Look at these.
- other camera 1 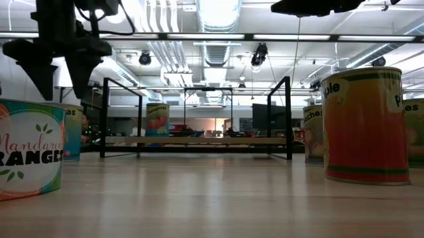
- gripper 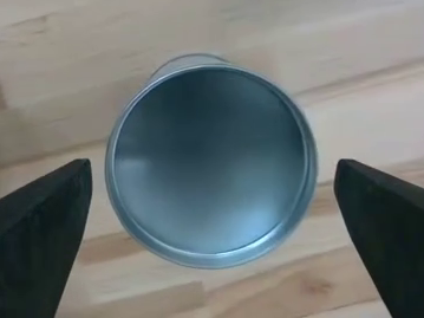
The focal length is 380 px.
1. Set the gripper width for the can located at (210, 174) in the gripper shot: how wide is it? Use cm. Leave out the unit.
6.7
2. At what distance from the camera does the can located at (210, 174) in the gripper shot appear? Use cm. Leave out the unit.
12.7
